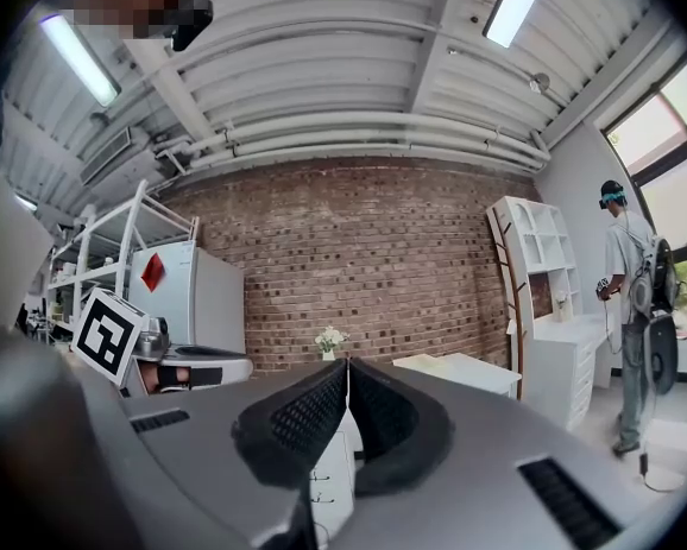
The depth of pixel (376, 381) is 8 centimeters.
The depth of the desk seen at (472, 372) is 76 centimeters.
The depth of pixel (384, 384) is 7 centimeters.
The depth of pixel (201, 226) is 136 centimeters.
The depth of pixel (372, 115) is 106 centimeters.
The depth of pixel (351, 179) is 143 centimeters.
